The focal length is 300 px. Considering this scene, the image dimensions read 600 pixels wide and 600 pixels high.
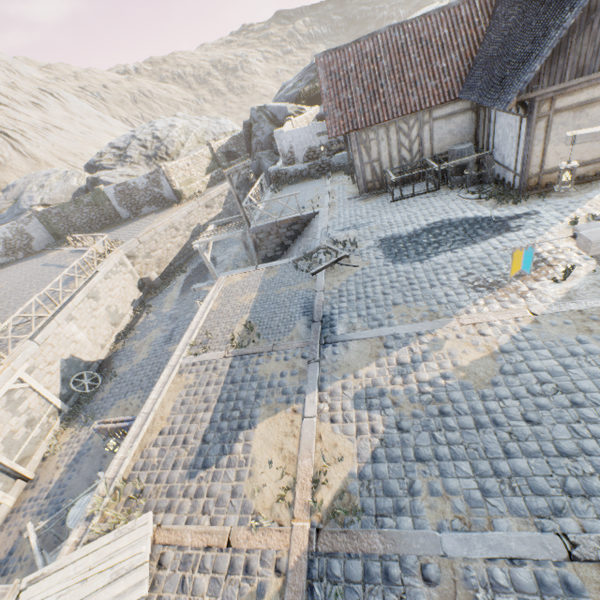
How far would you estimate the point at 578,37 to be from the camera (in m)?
7.92

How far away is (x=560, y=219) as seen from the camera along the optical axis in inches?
345

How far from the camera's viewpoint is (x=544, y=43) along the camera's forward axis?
8.05 m

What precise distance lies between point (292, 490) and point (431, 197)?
471 inches

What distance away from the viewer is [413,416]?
5.45 meters

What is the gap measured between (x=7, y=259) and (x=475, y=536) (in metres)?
38.4

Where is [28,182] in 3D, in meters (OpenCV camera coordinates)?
(-28.14, -12.20, 31.11)

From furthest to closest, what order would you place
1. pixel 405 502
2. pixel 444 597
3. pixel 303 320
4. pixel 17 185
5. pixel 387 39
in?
pixel 17 185 > pixel 387 39 > pixel 303 320 > pixel 405 502 > pixel 444 597

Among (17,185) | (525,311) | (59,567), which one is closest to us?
(59,567)

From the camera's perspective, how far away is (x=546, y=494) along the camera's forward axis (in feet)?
13.4

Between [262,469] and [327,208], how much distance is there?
40.0 ft

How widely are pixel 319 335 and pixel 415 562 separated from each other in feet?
15.5

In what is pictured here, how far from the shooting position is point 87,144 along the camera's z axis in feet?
187

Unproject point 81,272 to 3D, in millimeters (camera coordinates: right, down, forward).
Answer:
(-13636, -1723, 18688)

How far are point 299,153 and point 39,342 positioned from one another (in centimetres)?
1780

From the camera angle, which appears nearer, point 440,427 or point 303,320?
point 440,427

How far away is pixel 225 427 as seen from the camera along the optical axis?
6445 millimetres

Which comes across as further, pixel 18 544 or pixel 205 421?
pixel 18 544

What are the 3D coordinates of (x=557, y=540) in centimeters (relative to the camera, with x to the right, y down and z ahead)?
(318, 297, 370)

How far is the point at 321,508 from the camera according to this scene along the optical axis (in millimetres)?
4727

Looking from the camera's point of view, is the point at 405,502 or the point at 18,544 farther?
the point at 18,544

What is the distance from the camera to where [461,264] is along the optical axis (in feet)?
27.7

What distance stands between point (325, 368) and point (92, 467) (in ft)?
32.6
